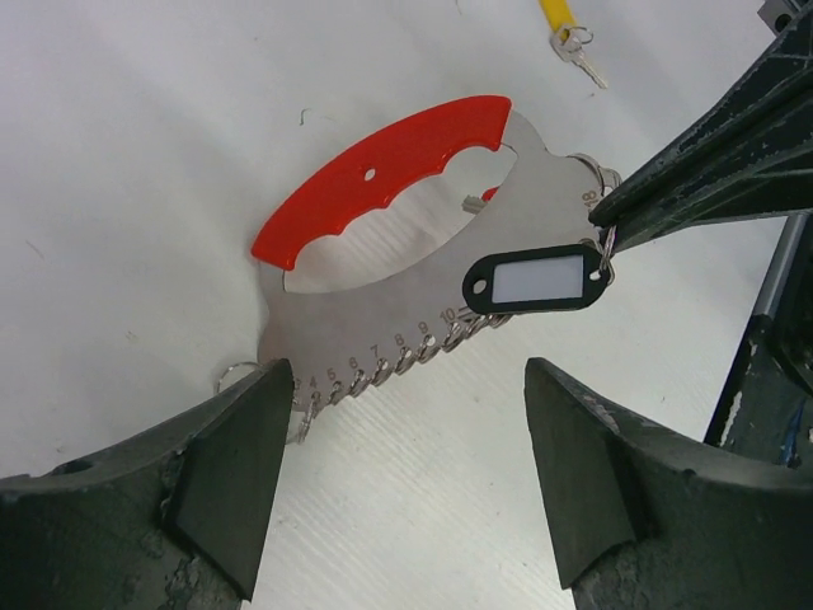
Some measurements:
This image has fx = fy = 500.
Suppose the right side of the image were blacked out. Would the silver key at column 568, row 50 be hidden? yes
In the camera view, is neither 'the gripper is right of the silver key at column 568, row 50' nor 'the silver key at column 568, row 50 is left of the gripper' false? no
